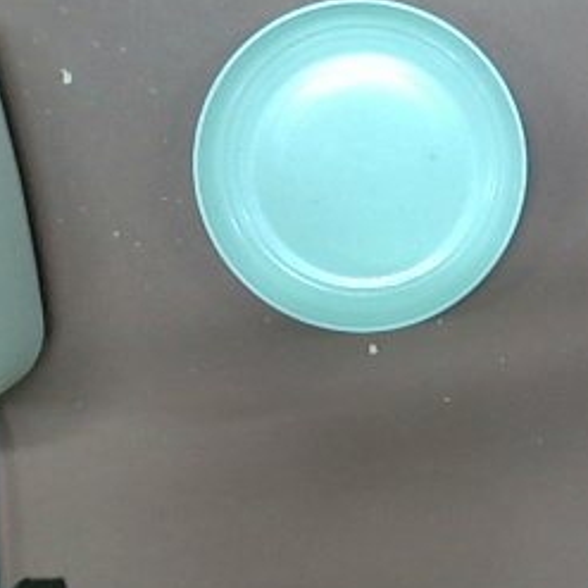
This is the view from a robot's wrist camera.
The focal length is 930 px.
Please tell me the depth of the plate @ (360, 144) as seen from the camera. 0.561 metres
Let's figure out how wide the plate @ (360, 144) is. 0.198 metres
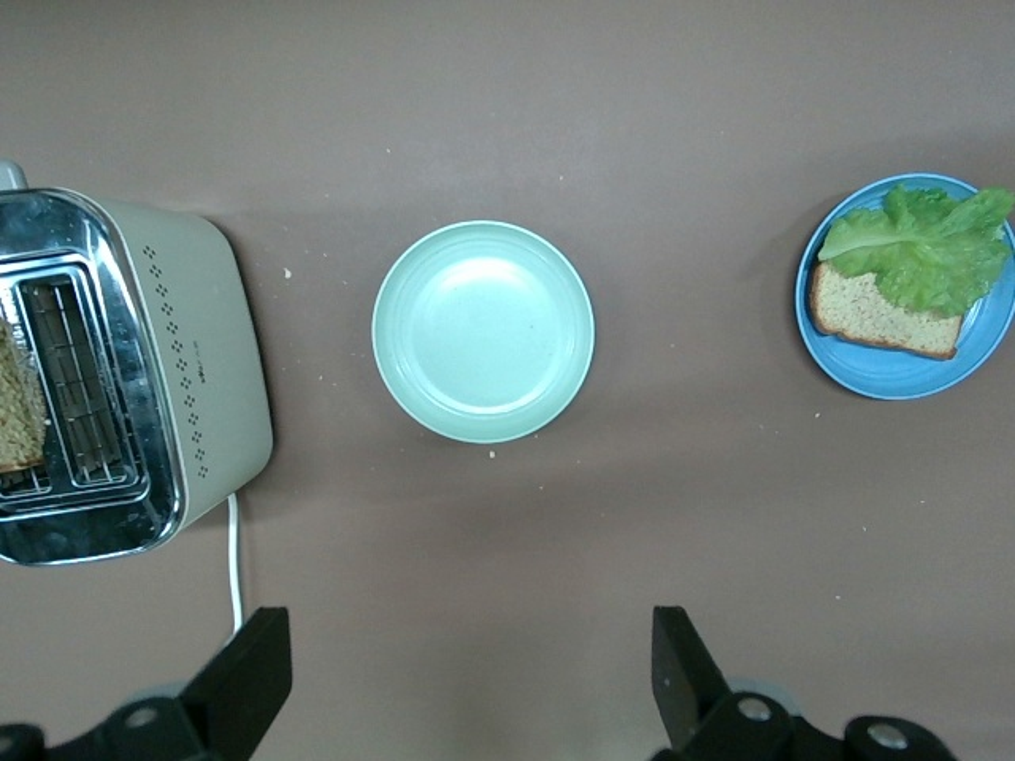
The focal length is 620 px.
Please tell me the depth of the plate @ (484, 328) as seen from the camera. 0.563 metres
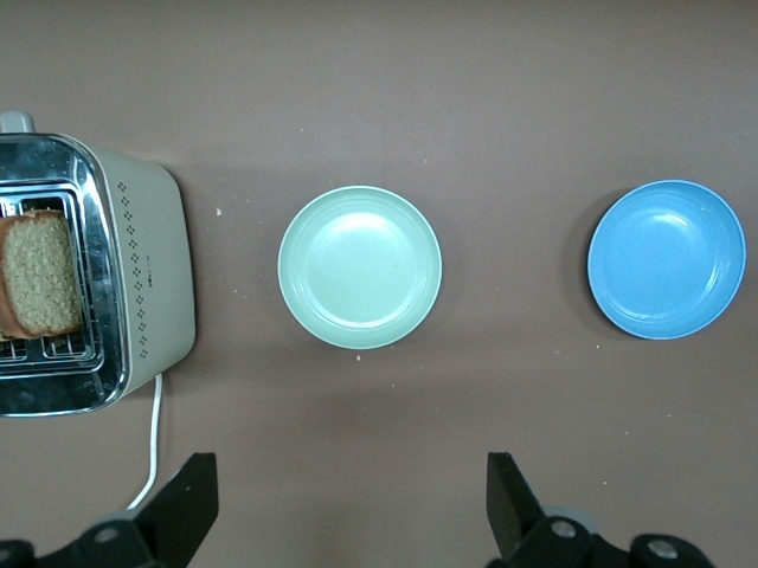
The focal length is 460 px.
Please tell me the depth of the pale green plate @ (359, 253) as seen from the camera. 0.568 metres
